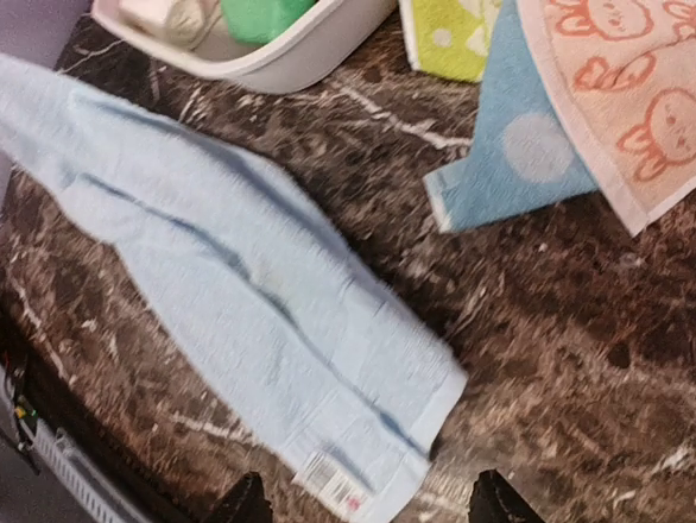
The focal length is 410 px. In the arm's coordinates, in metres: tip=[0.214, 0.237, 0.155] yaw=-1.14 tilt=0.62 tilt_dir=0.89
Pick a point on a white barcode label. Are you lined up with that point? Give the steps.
White barcode label: at (323, 476)
Where the gripper would land, going straight down: (442, 404)
Error right in the picture ~ -0.074 m
Error up in the picture ~ -0.052 m
Picture right, in the arm's axes = (cos(yaw), sin(yaw)) = (cos(-1.14), sin(-1.14)) = (0.418, -0.909)
Picture up, in the arm's axes = (-sin(yaw), cos(yaw)) = (0.909, 0.418)
Move = error right * picture right + error up * picture up = -0.074 * (0.418, -0.909) + (-0.052) * (0.909, 0.418) = (-0.078, 0.046) m
New position = tip + move = (0.214, 0.237) + (-0.078, 0.046) = (0.136, 0.283) m
Length of the move = sqrt((-0.078)**2 + 0.046**2) = 0.091 m
Lined up (within 0.02 m)? 0.091 >= 0.02, so no
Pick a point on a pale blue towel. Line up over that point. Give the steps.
Pale blue towel: at (304, 344)
Where the gripper would land, going straight down: (442, 404)
Error right in the picture ~ -0.088 m
Error up in the picture ~ 0.033 m
Picture right, in the arm's axes = (cos(yaw), sin(yaw)) = (cos(-1.14), sin(-1.14)) = (0.418, -0.909)
Picture up, in the arm's axes = (-sin(yaw), cos(yaw)) = (0.909, 0.418)
Move = error right * picture right + error up * picture up = -0.088 * (0.418, -0.909) + 0.033 * (0.909, 0.418) = (-0.007, 0.094) m
New position = tip + move = (0.214, 0.237) + (-0.007, 0.094) = (0.207, 0.331) m
Length of the move = sqrt((-0.007)**2 + 0.094**2) = 0.094 m
Lined up already (within 0.02 m)? 0.094 >= 0.02, so no
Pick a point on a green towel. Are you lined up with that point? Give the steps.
Green towel: at (447, 32)
Where the gripper would land, going straight down: (442, 404)
Error right in the picture ~ 0.015 m
Error up in the picture ~ 0.233 m
Picture right, in the arm's axes = (cos(yaw), sin(yaw)) = (cos(-1.14), sin(-1.14)) = (0.418, -0.909)
Picture up, in the arm's axes = (-sin(yaw), cos(yaw)) = (0.909, 0.418)
Move = error right * picture right + error up * picture up = 0.015 * (0.418, -0.909) + 0.233 * (0.909, 0.418) = (0.218, 0.084) m
New position = tip + move = (0.214, 0.237) + (0.218, 0.084) = (0.432, 0.321) m
Length of the move = sqrt(0.218**2 + 0.084**2) = 0.234 m
Lined up (within 0.02 m)? 0.234 >= 0.02, so no
